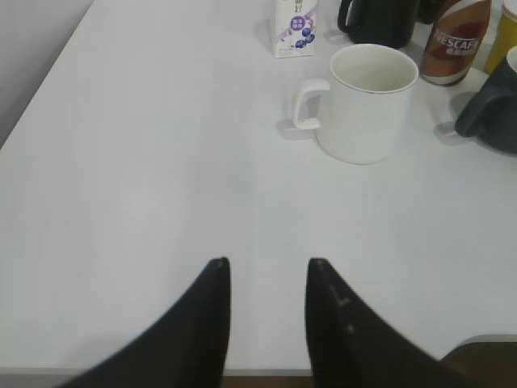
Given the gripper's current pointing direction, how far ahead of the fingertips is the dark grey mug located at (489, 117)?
29.0 centimetres
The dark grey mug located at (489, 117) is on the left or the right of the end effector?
right
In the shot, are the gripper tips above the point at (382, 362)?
yes
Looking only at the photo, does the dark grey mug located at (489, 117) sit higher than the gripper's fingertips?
yes
